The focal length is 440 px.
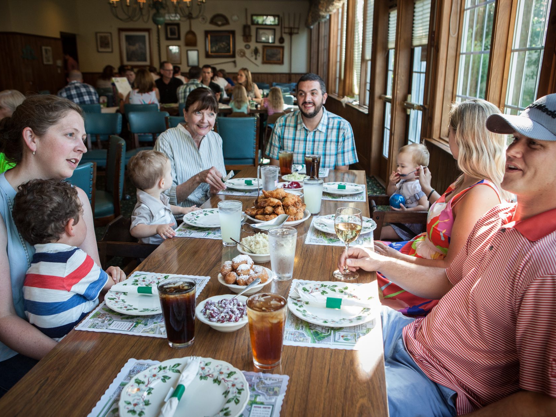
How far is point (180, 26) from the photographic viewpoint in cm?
1377

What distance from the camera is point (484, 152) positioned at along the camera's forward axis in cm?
170

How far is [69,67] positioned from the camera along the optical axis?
41.5ft

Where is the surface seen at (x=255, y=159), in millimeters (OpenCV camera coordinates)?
(-238, -522, 4718)

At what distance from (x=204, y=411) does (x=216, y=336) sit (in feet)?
0.84

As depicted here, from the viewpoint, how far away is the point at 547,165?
40.6 inches

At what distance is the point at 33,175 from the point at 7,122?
200 mm

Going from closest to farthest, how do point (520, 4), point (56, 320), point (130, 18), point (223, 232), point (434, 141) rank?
1. point (56, 320)
2. point (223, 232)
3. point (520, 4)
4. point (434, 141)
5. point (130, 18)

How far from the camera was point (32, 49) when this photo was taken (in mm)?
11088

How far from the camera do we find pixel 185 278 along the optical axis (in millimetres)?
1356

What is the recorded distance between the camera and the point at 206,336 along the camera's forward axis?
1.07 m

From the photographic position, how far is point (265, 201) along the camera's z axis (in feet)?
6.22

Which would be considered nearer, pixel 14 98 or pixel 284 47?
pixel 14 98

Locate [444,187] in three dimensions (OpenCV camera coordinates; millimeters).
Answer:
(1360, -170, 3613)

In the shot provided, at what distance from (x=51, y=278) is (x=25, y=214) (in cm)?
20

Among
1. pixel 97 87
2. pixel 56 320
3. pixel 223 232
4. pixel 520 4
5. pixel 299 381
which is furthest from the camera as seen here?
pixel 97 87

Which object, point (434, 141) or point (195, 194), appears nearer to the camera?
point (195, 194)

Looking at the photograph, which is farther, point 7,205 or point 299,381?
point 7,205

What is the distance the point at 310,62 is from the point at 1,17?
27.2ft

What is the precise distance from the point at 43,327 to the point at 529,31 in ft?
9.53

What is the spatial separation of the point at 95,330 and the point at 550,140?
3.83ft

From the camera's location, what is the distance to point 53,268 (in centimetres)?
124

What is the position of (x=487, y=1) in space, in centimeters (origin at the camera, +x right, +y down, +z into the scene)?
(152, -150, 320)
